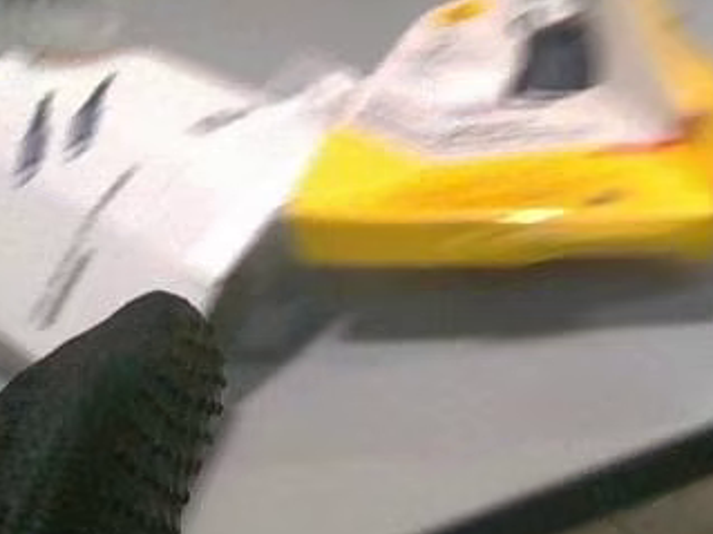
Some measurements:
depth to the spot at (635,83)	253 mm.
closer one (the spot at (595,130), the spot at (443,34))	The spot at (595,130).
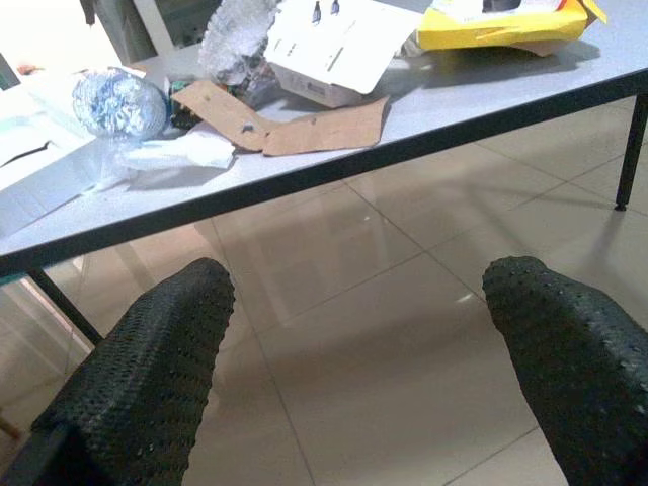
depth to the spot at (314,25)	330 mm.
closer one (the spot at (573,285), the spot at (28,200))	The spot at (573,285).
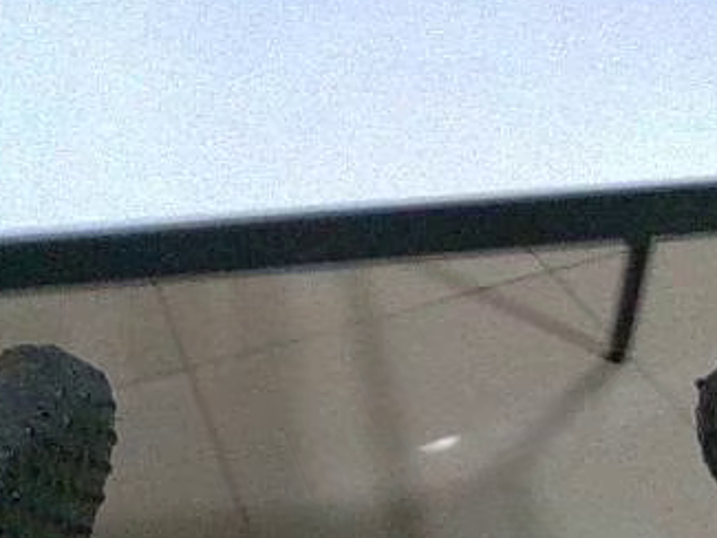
depth to the spot at (590,82)	245 mm.
closer one (the spot at (100,210), the spot at (40,514))	The spot at (40,514).
